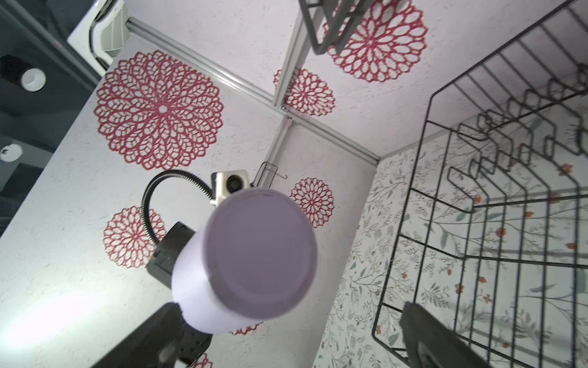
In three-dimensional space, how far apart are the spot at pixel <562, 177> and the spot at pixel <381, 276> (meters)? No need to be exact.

0.37 meters

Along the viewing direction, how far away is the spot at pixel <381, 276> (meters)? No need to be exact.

0.57 meters

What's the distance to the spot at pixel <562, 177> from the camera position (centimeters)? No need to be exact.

31 centimeters

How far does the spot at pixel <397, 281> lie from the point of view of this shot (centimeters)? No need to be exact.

51 centimeters

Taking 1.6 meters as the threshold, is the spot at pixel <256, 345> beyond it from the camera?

nope

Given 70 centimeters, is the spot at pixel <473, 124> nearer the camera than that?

yep

